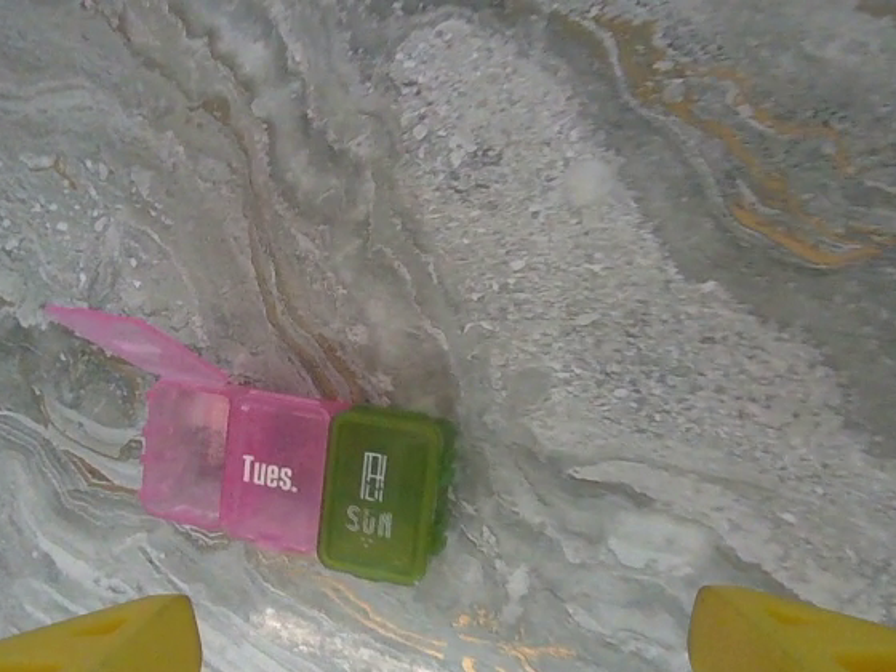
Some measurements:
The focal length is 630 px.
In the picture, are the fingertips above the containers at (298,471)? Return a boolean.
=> False
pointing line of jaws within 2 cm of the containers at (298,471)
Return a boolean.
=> False
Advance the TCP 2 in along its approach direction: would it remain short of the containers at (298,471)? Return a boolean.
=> True
